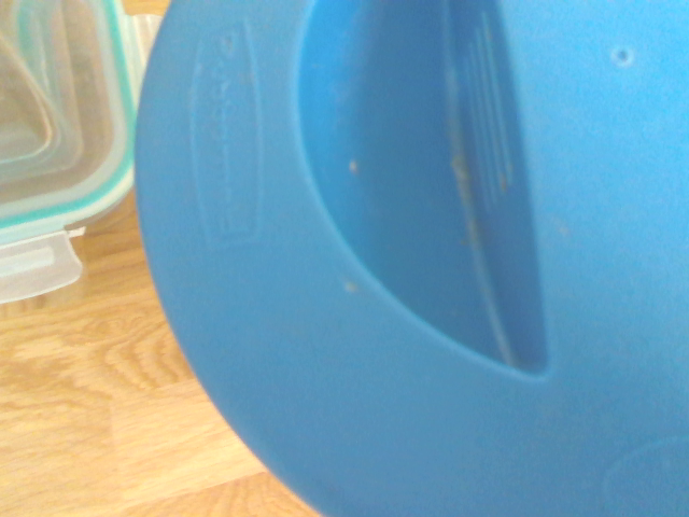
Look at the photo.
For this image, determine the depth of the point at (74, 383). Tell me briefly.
That's 31.5 cm.
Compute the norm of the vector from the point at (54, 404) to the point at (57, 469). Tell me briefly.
My estimate is 3.0 cm.
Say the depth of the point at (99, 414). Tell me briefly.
31.2 cm, roughly.
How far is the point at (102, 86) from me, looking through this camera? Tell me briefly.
It's about 29.2 cm away.
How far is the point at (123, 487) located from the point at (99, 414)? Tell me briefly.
Looks like 3.6 cm.
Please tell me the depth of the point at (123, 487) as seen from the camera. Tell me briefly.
Somewhere near 30.5 cm.
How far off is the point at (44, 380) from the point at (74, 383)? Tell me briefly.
I'd say 1.4 cm.
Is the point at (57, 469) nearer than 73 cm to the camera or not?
Yes
